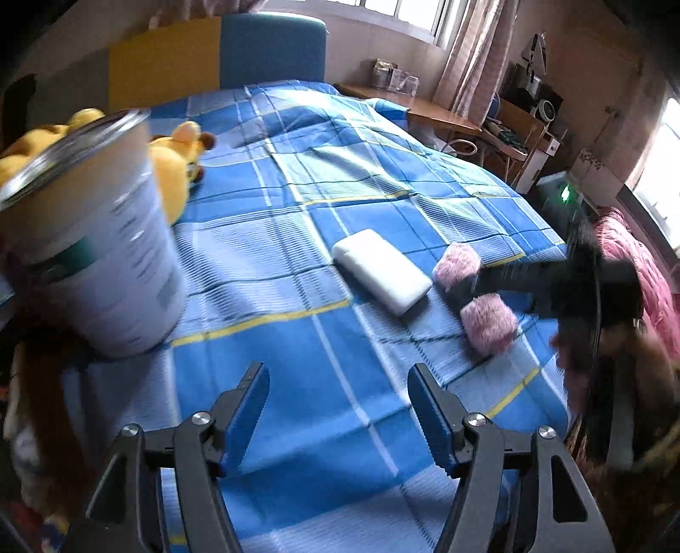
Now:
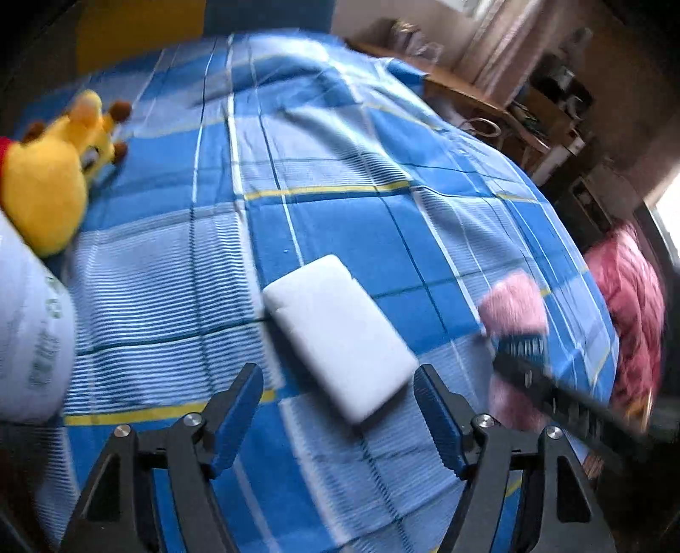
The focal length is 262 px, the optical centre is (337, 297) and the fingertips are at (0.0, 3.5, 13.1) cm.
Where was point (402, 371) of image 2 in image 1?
[424, 285]
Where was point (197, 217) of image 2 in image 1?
[275, 214]
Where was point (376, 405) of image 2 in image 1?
[412, 302]
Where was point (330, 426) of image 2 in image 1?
[386, 320]
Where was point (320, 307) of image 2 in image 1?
[370, 251]
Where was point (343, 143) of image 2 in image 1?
[358, 170]
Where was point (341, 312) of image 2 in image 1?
[381, 254]
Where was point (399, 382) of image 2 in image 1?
[423, 291]
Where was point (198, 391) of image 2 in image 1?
[297, 304]
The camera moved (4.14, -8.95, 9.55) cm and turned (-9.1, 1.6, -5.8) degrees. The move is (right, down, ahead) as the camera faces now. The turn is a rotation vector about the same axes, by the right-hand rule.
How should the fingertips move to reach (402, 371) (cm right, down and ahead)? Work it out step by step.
In image 1: (424, 285)
Lens distortion: small
Without the rotation = (424, 285) rotated by (9.1, -1.6, 5.8) degrees = (420, 252)
Parallax in y = 252 - 371 = -119 px
Pixels from centre = 252 - 297 = -45 px
Depth = (focal length × move down - pixels from centre × move ahead) / parallax = (262 × (-8.95) - (-45) × 9.55) / (-119) = (-2344.9 - (-429.75)) / (-119) = -1915.15 / (-119) = 16.1 cm
Right of the camera ≈ 4.2 cm
Down from the camera ≈ 4.8 cm
Offset = (right, down, depth) - fingertips = (4.2, 4.8, 16.1) - (0.0, 3.5, 13.1) = (4.2, 1.3, 3.0) cm
Is that point where the fingertips would close? no
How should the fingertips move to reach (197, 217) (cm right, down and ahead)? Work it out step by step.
In image 1: (275, 214)
Lens distortion: too large to triangulate
Estimated depth ≈ 18.0 cm
Right of the camera ≈ -11.2 cm
Down from the camera ≈ -6.4 cm
Offset = (right, down, depth) - fingertips = (-11.2, -6.4, 18.0) - (0.0, 3.5, 13.1) = (-11.2, -9.9, 4.9) cm
Is that point where the fingertips would close? no
